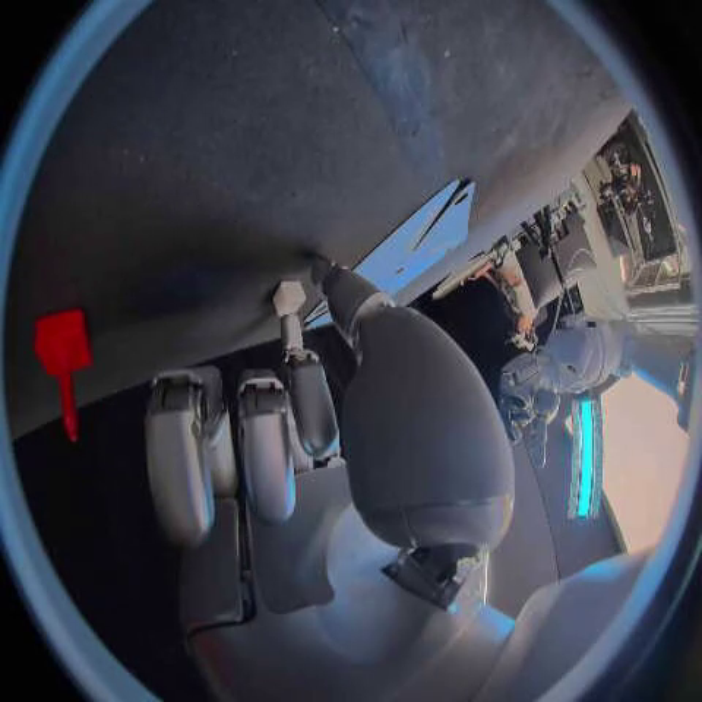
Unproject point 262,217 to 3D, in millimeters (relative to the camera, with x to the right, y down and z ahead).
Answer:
(-35, -45, 72)

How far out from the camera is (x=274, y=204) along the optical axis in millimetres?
70

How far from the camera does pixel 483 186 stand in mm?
135

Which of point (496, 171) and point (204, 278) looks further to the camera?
point (496, 171)

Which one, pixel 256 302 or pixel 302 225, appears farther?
pixel 256 302

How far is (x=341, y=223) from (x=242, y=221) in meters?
0.06

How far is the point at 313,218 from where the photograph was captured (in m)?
0.09

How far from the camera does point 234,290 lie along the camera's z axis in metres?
0.10

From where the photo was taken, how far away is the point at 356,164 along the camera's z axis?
0.237ft

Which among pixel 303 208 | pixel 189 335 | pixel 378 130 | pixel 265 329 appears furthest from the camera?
pixel 265 329

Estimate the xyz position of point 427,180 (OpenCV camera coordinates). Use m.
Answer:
(0.053, -0.088, 0.103)

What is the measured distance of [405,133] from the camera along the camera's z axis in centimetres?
6.6

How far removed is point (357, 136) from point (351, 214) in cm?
4.4

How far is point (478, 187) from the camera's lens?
13.5cm

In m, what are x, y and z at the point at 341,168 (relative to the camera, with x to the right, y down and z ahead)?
(-0.002, -0.062, 0.071)

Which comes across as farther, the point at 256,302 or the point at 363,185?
the point at 256,302

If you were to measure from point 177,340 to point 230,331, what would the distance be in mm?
43

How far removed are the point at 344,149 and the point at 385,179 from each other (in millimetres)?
35

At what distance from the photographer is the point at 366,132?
59 millimetres

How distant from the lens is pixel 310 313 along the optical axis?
0.678 ft

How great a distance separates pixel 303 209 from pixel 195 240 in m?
0.05

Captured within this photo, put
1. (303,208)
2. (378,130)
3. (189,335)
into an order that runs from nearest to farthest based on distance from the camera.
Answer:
1. (378,130)
2. (303,208)
3. (189,335)

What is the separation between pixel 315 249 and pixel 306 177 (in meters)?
0.05
